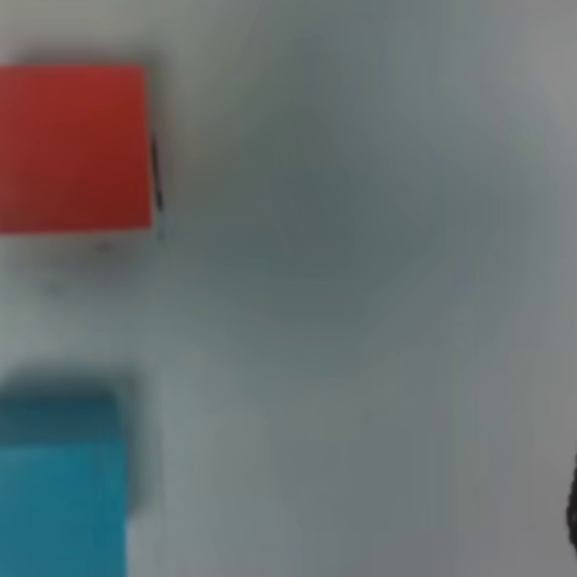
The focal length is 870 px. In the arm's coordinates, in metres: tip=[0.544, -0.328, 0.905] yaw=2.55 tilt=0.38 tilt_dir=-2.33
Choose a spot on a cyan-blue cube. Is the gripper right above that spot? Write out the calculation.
Cyan-blue cube: pixel (47, 485)
Going straight down, the gripper lands at: (142, 324)
Error right in the picture ≈ -0.025 m
Error up in the picture ≈ -0.035 m
Picture right, in the arm's axes = (cos(yaw), sin(yaw)) = (cos(2.55), sin(2.55)) = (-0.830, 0.558)
Picture up, in the arm's axes = (-sin(yaw), cos(yaw)) = (-0.558, -0.830)
Move = error right · picture right + error up · picture up = -0.025 · (-0.830, 0.558) + (-0.035) · (-0.558, -0.830) = (0.040, 0.015) m
Goal = tip + move = (0.544, -0.328) + (0.040, 0.015) = (0.584, -0.313) m
Length of the move = √(0.040² + 0.015²) = 0.043 m
Lined up (within 0.02 m)? 0.043 ≥ 0.02, so no
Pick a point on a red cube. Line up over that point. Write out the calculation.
Red cube: pixel (64, 150)
Going straight down, the gripper lands at: (142, 324)
Error right in the picture ≈ -0.021 m
Error up in the picture ≈ 0.049 m
Picture right, in the arm's axes = (cos(yaw), sin(yaw)) = (cos(2.55), sin(2.55)) = (-0.830, 0.558)
Picture up, in the arm's axes = (-sin(yaw), cos(yaw)) = (-0.558, -0.830)
Move = error right · picture right + error up · picture up = -0.021 · (-0.830, 0.558) + 0.049 · (-0.558, -0.830) = (-0.010, -0.052) m
Goal = tip + move = (0.544, -0.328) + (-0.010, -0.052) = (0.534, -0.380) m
Length of the move = √((-0.010)² + (-0.052)²) = 0.053 m
Lined up before the move (within 0.02 m)? 0.053 ≥ 0.02, so no
